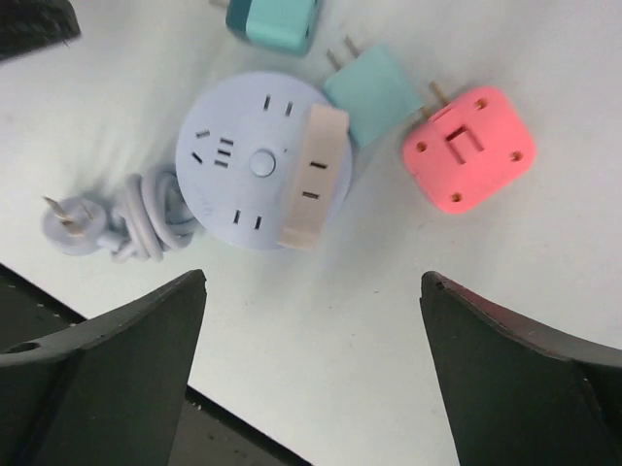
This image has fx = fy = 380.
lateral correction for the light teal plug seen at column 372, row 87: Right: 32 mm.
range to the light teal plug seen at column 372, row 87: 205 mm.
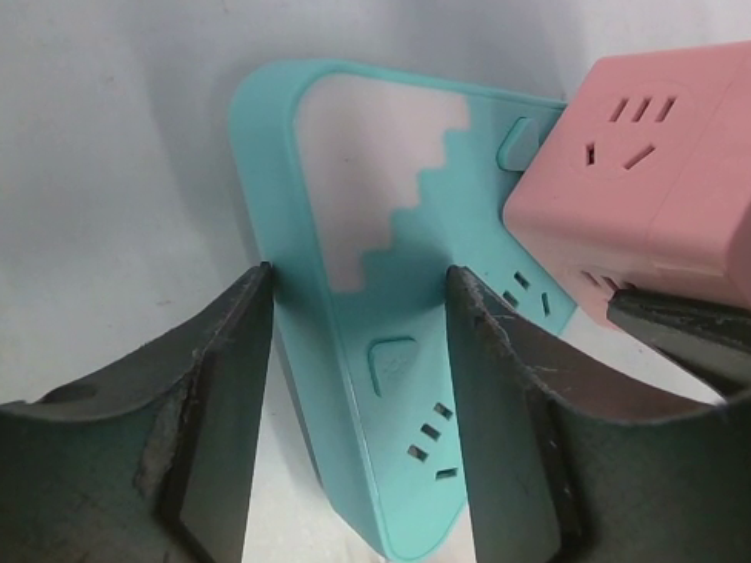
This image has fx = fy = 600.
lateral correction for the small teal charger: Right: 5 mm.
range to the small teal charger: 133 mm.
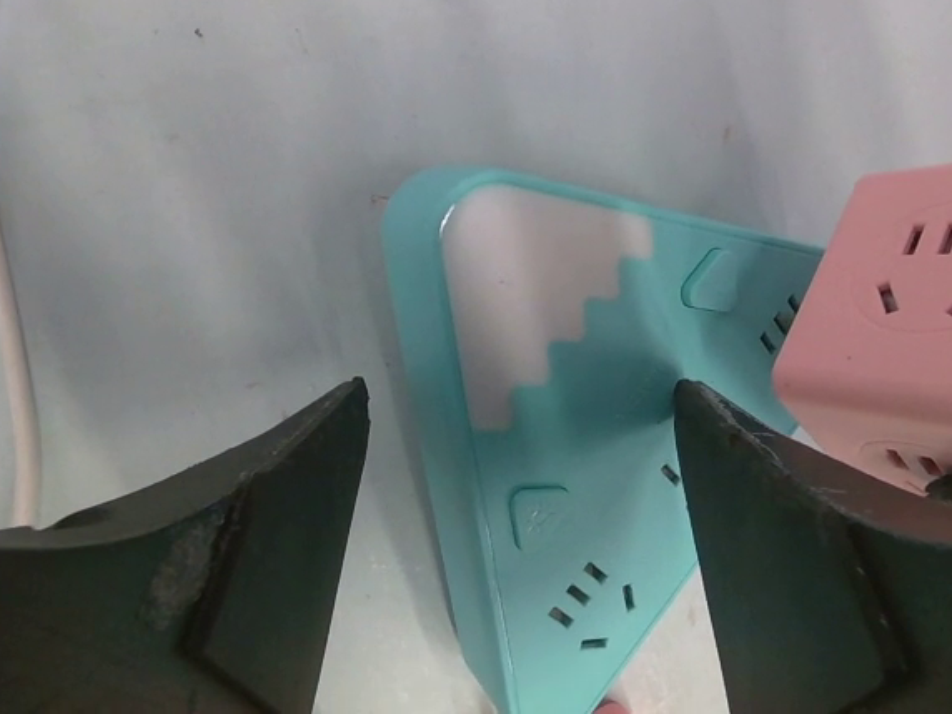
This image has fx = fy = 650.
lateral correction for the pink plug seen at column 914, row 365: Right: 71 mm.
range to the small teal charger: 131 mm.
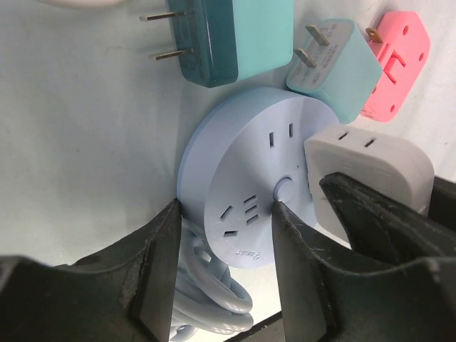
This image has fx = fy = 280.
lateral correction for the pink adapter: Right: 112 mm.
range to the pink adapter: 178 mm.
